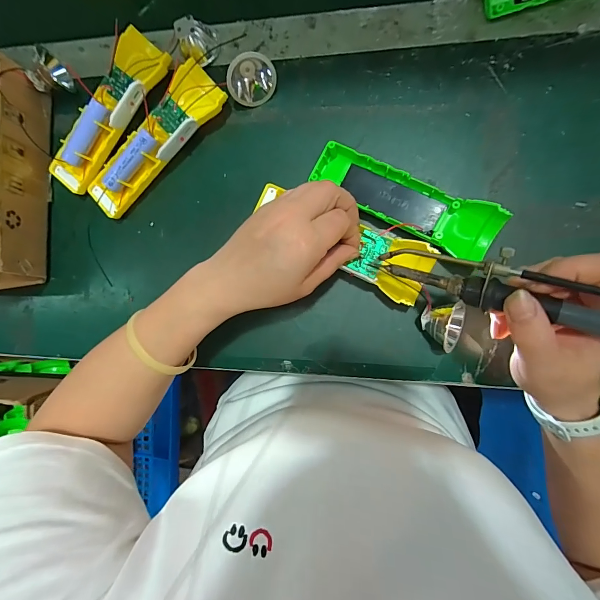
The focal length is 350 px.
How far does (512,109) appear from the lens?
0.30 m

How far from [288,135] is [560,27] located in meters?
0.24

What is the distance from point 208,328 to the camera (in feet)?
0.86

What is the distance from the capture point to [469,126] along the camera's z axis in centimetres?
30.4

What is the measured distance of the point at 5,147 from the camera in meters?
0.31

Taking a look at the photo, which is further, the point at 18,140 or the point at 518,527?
the point at 18,140

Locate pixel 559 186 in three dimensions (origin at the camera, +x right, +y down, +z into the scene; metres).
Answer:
(0.218, -0.096, 0.291)

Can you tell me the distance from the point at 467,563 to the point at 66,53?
1.816 feet

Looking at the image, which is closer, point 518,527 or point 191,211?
point 518,527

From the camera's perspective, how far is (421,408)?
34.7 centimetres

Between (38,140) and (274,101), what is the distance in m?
0.24

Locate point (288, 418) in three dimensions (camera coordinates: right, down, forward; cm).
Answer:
(-0.8, 8.5, 24.7)

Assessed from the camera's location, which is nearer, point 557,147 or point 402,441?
point 402,441

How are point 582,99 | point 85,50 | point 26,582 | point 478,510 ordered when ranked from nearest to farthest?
point 26,582, point 478,510, point 582,99, point 85,50

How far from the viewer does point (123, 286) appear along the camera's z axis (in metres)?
0.36

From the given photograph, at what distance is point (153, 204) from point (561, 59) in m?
0.39

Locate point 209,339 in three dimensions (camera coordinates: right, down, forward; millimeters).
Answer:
(-89, 39, 338)

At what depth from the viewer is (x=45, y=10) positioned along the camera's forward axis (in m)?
0.64

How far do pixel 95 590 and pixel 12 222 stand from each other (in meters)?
0.31

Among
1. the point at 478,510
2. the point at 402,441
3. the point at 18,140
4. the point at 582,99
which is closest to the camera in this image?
the point at 478,510

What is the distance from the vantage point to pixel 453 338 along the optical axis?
301 millimetres

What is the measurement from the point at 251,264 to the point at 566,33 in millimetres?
328

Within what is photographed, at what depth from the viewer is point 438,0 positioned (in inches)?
12.06
